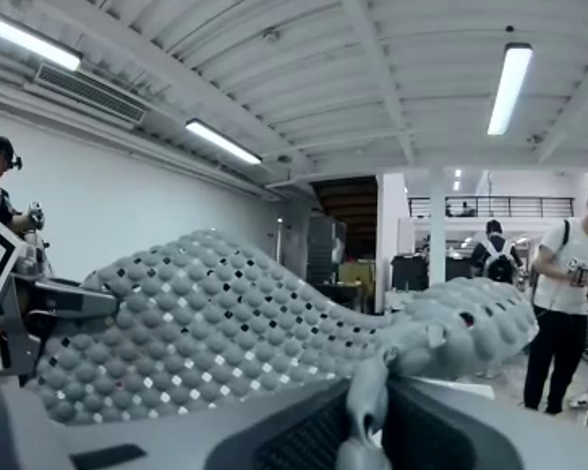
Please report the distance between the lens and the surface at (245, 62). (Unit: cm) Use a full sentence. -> Seen from the camera, the surface at (245, 62) lies at a depth of 202.5 centimeters.
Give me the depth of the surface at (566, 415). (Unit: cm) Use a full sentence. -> The camera is separated from the surface at (566, 415) by 72.8 centimeters.
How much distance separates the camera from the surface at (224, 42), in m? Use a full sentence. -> The surface at (224, 42) sits 1.812 meters from the camera.
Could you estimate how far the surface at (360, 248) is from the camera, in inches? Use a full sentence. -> From the viewpoint of this photo, the surface at (360, 248) is 188.0 inches away.
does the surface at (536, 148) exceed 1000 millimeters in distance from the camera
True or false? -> true
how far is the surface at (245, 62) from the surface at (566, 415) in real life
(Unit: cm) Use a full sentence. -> The Euclidean distance from the surface at (566, 415) to the surface at (245, 62) measures 382.7 centimeters.
